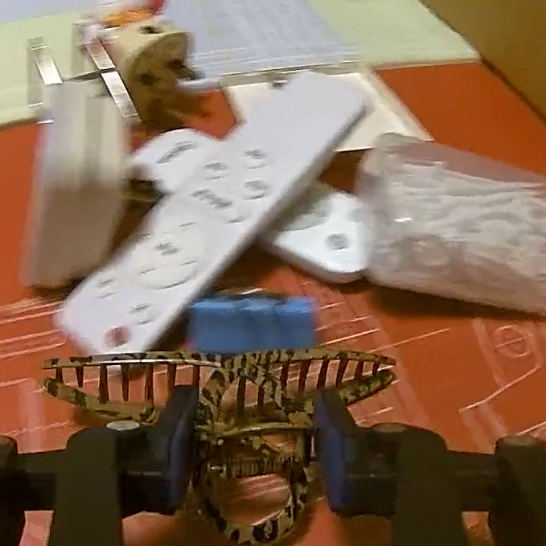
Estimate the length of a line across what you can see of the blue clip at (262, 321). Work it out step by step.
True size: about 4.1 cm
Endpoints: (187, 325), (315, 319)
Size in the image = sqrt((315 - 187)^2 + (325 - 319)^2) = 128 px
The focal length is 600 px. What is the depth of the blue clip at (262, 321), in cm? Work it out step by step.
Distance from the camera = focal length * true size / size in the image = 600 * 4.1 / 128 = 19.2 cm
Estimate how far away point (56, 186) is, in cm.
18.3
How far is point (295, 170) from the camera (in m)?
0.217
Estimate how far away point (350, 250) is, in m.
0.219
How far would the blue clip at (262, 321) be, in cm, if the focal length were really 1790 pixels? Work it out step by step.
Distance from the camera = focal length * true size / size in the image = 1790 * 4.1 / 128 = 57.3 cm
